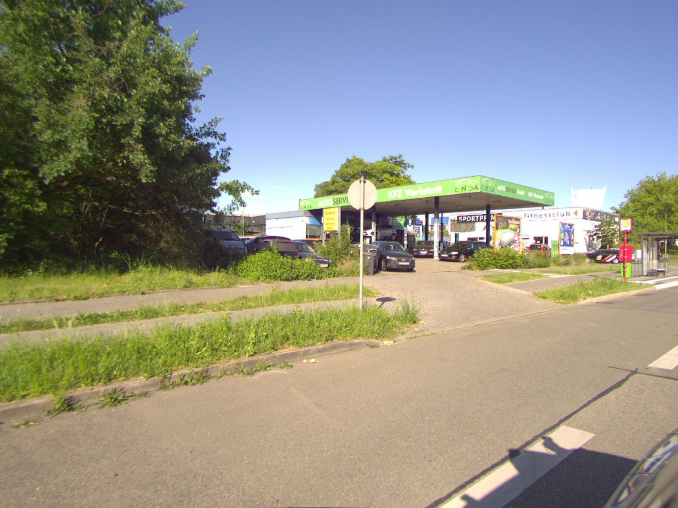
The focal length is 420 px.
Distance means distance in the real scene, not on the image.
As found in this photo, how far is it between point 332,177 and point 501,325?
51.0 metres

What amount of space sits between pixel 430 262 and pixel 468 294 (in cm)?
1527

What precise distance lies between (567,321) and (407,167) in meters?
58.3

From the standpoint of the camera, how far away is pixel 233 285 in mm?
13544

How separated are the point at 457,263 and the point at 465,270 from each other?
13.3 ft

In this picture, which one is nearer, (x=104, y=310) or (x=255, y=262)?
(x=104, y=310)

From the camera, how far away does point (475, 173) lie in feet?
93.8

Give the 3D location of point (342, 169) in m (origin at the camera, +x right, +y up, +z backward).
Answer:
(0.45, 11.56, -59.79)

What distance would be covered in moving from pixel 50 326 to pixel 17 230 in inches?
229

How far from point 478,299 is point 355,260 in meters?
8.58

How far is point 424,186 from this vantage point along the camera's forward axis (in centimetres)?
3172

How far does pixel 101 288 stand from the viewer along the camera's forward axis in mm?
10483

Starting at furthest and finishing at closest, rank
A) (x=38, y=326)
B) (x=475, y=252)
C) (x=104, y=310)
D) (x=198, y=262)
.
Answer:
(x=475, y=252) > (x=198, y=262) > (x=104, y=310) > (x=38, y=326)

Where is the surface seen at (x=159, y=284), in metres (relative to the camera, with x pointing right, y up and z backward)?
(-5.13, -0.83, -11.84)

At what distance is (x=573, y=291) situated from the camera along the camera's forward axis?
1472 cm

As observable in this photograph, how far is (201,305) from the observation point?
31.5 feet

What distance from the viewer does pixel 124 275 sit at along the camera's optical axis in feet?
42.8

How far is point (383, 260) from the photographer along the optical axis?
23393 millimetres

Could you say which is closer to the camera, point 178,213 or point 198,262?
point 178,213

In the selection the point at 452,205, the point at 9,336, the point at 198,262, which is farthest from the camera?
the point at 452,205

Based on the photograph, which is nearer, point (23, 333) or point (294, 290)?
point (23, 333)

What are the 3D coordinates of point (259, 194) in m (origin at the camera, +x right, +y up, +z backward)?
(-2.69, 1.93, -14.05)

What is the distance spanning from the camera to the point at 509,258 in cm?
2817
